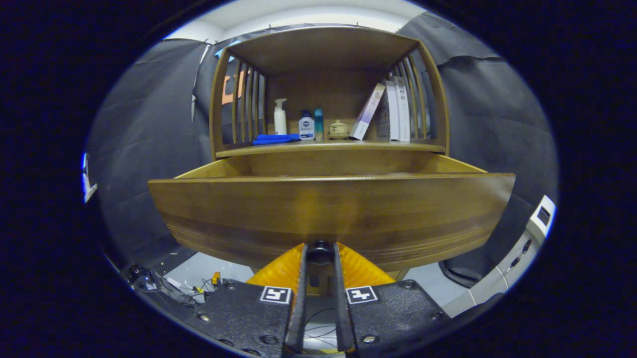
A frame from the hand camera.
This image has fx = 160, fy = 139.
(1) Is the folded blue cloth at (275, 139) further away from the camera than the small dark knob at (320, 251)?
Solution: Yes
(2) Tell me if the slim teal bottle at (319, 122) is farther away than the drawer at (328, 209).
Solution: Yes
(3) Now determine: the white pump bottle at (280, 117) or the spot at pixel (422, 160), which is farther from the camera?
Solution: The white pump bottle at (280, 117)
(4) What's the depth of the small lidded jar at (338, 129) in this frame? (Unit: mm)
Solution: 552 mm
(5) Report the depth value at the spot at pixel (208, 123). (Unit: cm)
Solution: 85.9 cm
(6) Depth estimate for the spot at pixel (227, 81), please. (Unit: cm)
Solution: 78.0 cm
